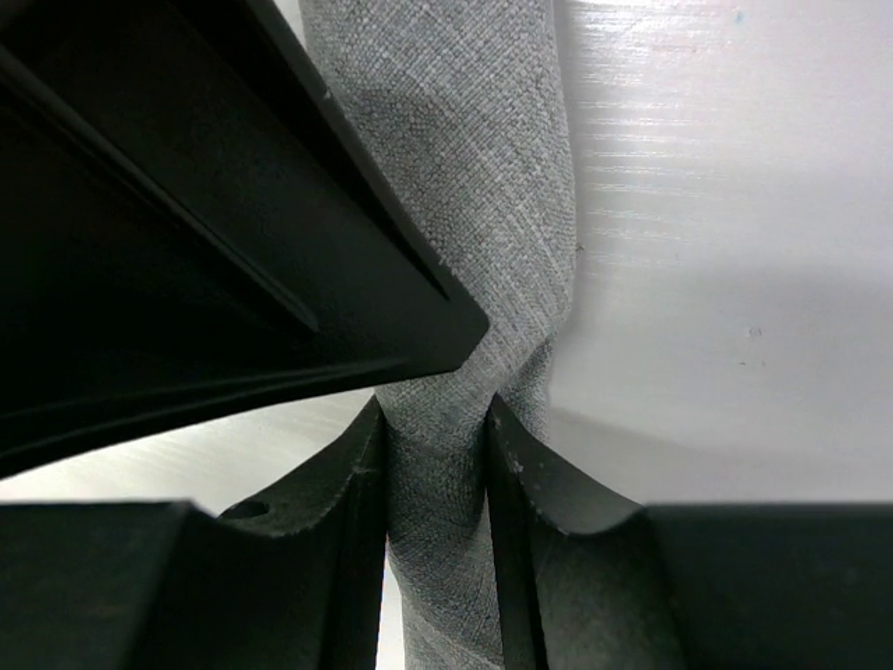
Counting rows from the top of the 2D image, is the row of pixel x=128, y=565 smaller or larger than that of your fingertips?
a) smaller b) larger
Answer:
b)
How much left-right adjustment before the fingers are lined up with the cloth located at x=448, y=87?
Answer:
0.3cm to the right
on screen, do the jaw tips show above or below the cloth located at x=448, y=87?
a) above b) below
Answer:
b)
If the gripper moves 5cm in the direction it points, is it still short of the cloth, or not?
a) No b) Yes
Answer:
a)
